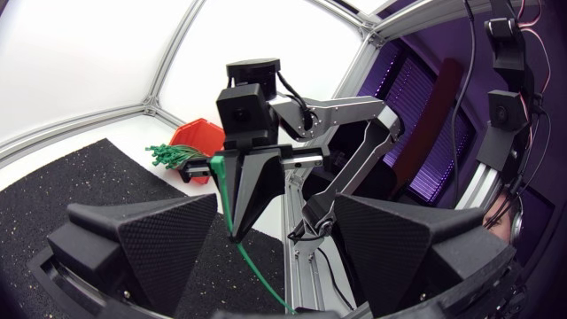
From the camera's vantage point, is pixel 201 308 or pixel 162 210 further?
pixel 201 308

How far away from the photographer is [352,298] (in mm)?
387

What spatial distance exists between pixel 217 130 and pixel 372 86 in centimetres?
238.8

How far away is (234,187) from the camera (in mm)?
160

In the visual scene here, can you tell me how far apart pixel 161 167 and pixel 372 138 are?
569 millimetres

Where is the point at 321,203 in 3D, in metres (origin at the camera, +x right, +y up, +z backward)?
(0.107, -0.137, -0.445)

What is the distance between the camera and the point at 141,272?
3.7cm

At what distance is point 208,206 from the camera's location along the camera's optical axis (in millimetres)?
87

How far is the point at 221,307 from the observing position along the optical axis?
244 mm

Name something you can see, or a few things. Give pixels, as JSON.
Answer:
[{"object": "tie", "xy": [257, 270]}]

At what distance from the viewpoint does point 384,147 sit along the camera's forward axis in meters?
0.411

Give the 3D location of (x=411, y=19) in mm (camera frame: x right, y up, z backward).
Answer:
(414, 381, -415)

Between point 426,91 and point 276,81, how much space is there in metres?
2.757

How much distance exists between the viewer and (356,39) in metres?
0.708

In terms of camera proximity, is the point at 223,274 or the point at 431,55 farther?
the point at 431,55

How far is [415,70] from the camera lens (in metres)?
2.217

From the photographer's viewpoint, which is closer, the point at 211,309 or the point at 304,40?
the point at 211,309

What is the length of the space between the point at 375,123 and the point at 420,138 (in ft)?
6.882
